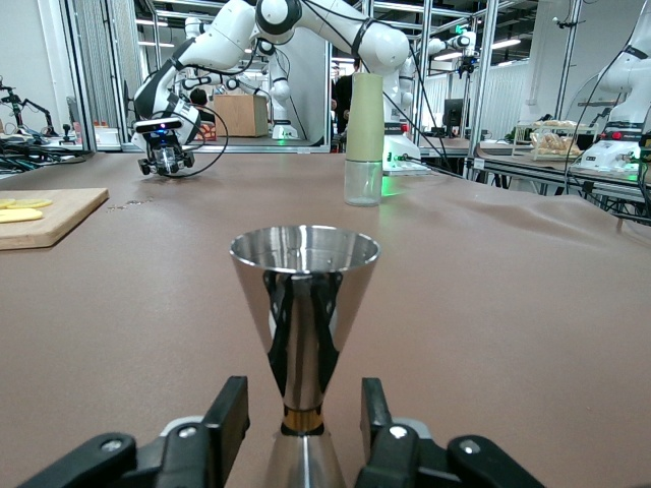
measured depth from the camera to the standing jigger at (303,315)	11 centimeters
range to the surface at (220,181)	99 centimeters
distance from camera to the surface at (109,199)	75 centimeters
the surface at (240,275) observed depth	12 centimeters
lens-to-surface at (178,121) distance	97 centimeters
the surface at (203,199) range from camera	77 centimeters
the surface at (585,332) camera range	30 centimeters
